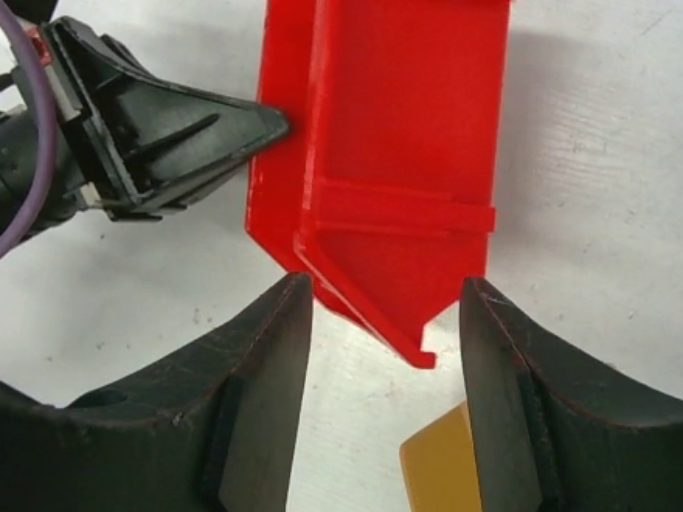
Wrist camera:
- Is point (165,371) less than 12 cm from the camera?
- yes
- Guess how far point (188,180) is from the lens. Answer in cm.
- 29.7 cm
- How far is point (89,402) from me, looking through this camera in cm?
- 7.6 cm
